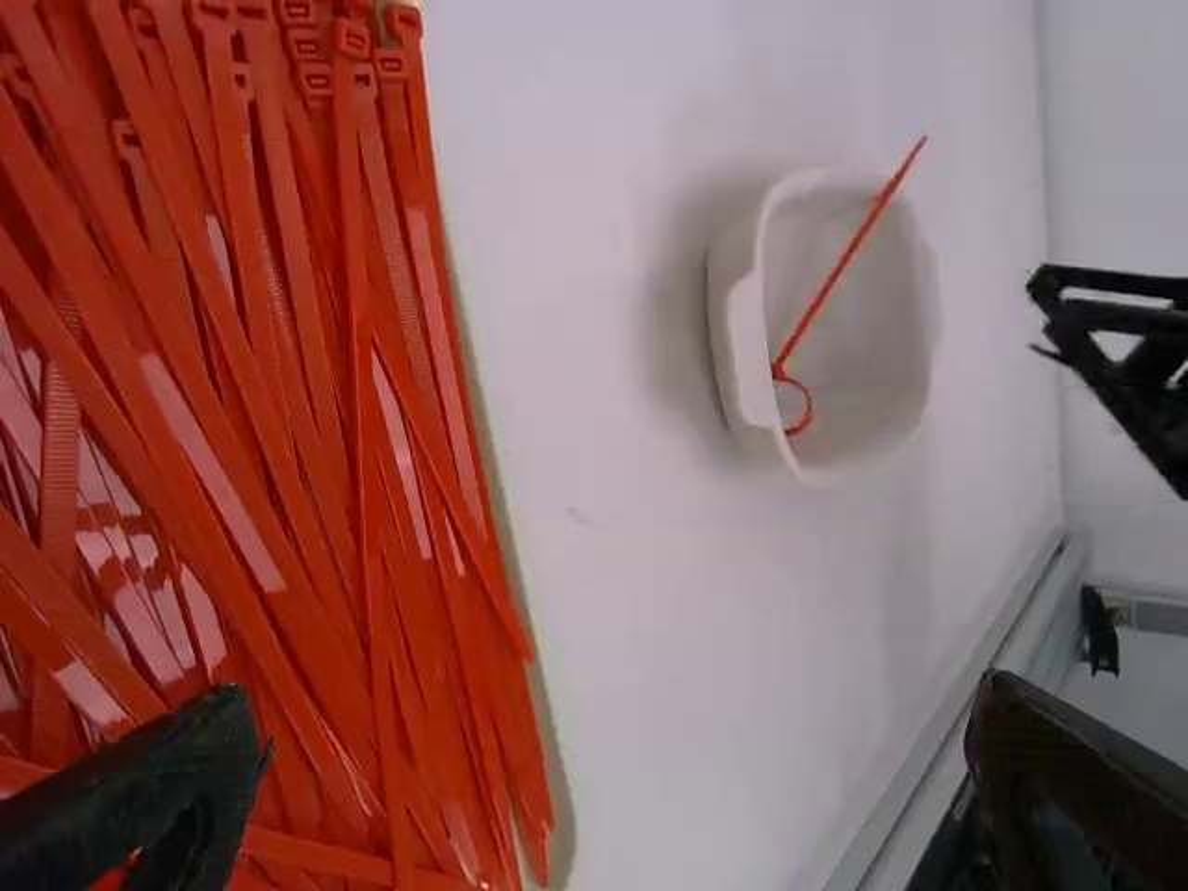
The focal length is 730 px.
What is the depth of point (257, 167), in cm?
17.7
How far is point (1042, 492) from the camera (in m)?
0.836
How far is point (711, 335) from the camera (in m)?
0.314
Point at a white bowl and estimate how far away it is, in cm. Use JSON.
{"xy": [864, 357], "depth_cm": 44.4}
